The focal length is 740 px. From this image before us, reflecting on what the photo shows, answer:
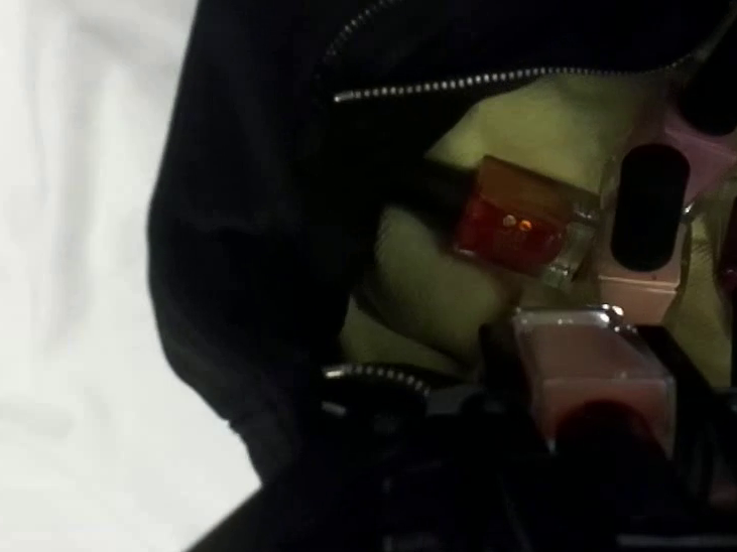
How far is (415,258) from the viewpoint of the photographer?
260 millimetres

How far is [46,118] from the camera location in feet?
1.031

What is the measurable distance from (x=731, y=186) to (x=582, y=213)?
0.154 ft

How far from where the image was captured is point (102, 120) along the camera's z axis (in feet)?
1.012

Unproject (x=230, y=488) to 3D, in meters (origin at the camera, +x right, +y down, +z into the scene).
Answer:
(-0.073, 0.113, 0.405)

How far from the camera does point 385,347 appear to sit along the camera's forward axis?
28.2cm

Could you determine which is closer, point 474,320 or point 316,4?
point 316,4

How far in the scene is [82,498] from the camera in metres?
0.440

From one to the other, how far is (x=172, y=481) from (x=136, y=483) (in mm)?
23

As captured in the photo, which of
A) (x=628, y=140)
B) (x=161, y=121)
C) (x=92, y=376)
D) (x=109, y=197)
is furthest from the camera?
(x=92, y=376)

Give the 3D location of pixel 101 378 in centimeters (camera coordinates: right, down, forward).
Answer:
(-13.2, 5.1, 38.6)

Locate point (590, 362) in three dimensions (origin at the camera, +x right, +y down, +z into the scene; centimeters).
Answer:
(3.8, 1.5, 12.3)

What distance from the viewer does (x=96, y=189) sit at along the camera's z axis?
32.7cm

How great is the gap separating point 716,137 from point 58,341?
1.035 feet

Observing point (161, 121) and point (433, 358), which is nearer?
point (433, 358)

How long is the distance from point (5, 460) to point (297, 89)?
0.368m

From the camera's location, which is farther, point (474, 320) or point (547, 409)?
point (474, 320)

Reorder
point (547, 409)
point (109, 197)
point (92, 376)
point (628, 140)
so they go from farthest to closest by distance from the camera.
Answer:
point (92, 376)
point (109, 197)
point (628, 140)
point (547, 409)

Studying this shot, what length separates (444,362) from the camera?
27.3cm

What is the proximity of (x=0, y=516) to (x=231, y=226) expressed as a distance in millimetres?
407

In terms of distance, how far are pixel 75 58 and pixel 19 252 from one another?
0.343 feet

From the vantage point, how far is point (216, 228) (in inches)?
5.64

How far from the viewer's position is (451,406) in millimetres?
128
